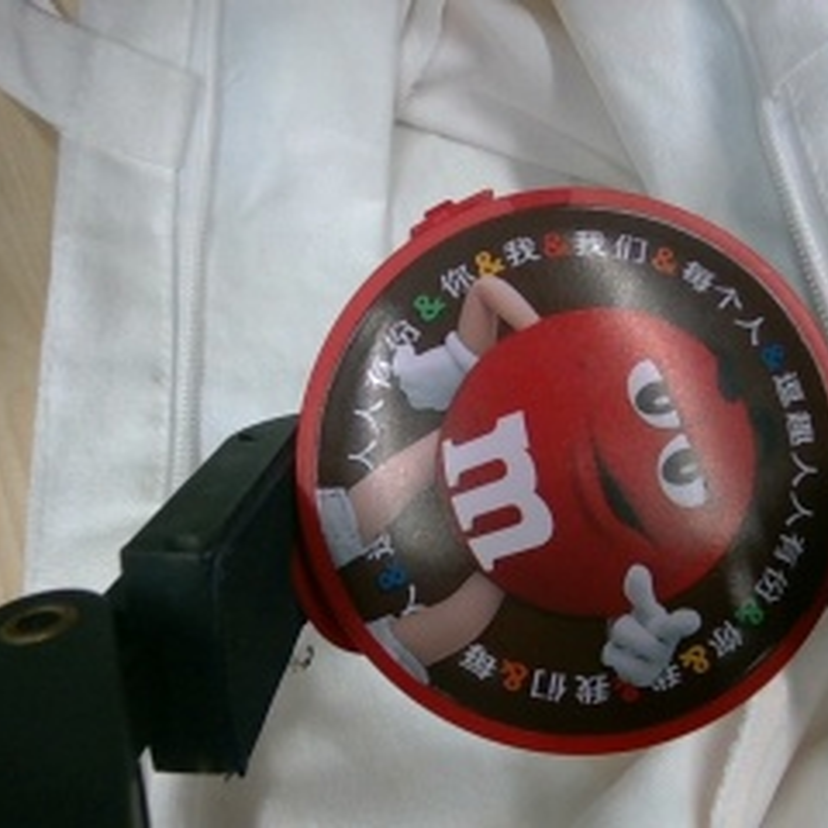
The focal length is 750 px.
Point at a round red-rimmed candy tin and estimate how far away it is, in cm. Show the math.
Position in the image: (581, 464)
Opposite edges: (576, 191), (576, 750)
Apparent size = 750 - 191 = 559 px
Real size ≈ 5.5 cm
Distance = focal length · real size / apparent size = 750 · 5.5 / 559 = 7.4 cm
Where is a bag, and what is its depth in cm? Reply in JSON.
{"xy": [270, 125], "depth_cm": 20.3}
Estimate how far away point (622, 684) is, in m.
0.073
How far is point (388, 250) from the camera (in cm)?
22.0
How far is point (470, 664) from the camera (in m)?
0.072
